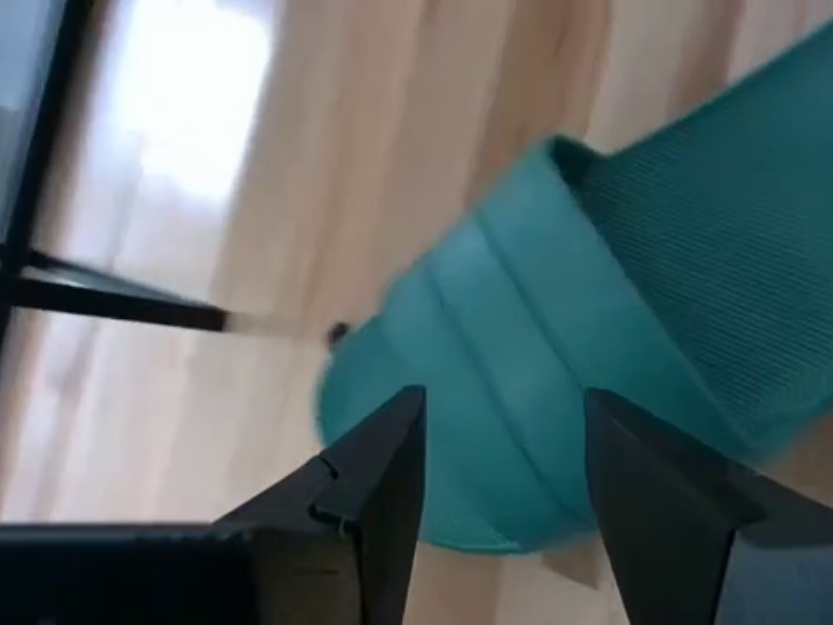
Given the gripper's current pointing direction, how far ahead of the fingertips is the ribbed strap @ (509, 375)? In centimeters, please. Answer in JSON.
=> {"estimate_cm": 3.0}
